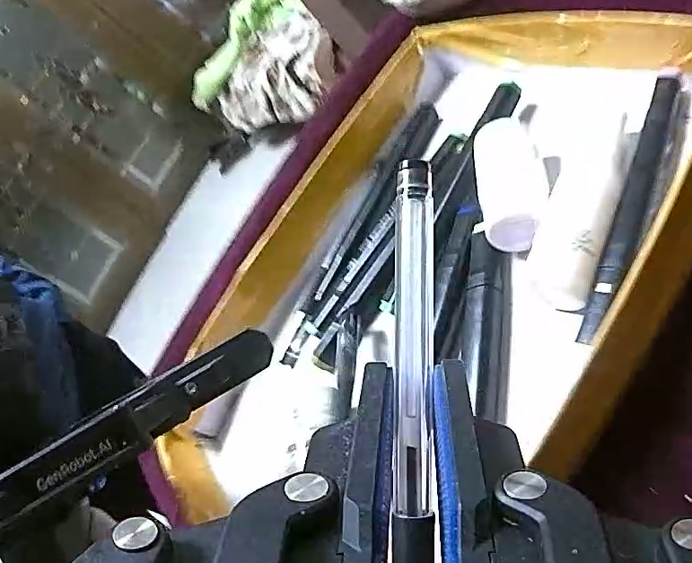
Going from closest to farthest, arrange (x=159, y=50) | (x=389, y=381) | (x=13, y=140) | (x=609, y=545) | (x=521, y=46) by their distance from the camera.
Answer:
(x=609, y=545) < (x=389, y=381) < (x=521, y=46) < (x=13, y=140) < (x=159, y=50)

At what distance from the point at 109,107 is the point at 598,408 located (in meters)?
3.140

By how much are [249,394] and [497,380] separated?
0.562 feet

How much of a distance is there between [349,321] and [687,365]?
0.169m

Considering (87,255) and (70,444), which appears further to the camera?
(87,255)

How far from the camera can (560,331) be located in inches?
8.05

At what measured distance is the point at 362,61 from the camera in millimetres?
461

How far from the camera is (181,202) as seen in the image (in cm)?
312.9

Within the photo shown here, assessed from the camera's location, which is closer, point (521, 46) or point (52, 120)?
point (521, 46)

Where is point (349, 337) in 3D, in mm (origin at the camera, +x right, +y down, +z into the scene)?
(2, 29, 283)

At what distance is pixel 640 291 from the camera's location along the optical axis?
6.06 inches

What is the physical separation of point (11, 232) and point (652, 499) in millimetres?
3150

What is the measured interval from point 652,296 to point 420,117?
21.3 cm

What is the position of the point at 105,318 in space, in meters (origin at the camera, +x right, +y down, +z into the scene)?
(-1.394, 0.228, 2.980)

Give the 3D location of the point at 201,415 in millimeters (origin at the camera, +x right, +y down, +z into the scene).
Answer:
(-93, 86, 338)

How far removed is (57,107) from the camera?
2619 millimetres

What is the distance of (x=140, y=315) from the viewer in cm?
268.3

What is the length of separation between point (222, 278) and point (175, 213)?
2859 millimetres

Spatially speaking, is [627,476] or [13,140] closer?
[627,476]

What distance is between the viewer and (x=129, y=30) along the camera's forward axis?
8.978ft

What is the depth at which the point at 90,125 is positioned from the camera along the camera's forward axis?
2.740 meters

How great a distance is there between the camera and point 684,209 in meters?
0.156

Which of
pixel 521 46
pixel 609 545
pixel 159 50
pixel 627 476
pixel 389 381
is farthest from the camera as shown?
pixel 159 50
